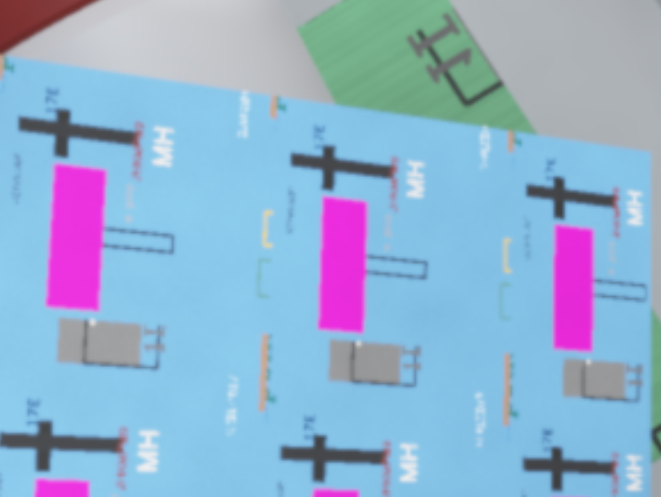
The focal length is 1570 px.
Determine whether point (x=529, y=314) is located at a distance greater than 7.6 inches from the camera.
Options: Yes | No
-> Yes
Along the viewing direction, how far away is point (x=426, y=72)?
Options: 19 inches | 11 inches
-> 19 inches
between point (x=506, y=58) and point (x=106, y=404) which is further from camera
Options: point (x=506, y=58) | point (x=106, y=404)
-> point (x=506, y=58)
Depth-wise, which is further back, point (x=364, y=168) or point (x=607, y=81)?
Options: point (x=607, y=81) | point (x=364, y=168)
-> point (x=607, y=81)
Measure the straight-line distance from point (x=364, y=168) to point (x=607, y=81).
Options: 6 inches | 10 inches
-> 10 inches
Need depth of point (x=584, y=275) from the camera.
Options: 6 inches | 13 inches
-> 13 inches
